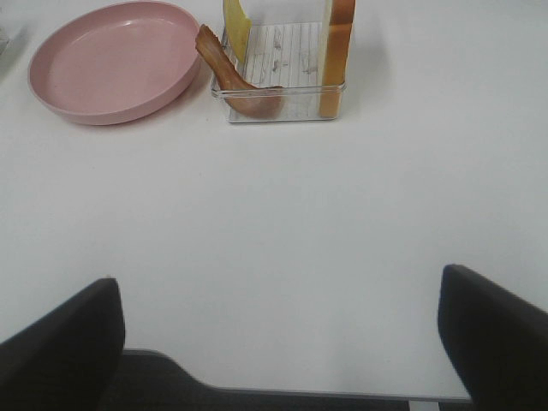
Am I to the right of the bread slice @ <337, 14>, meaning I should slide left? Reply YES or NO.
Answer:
NO
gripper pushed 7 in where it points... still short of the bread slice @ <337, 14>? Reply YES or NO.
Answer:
YES
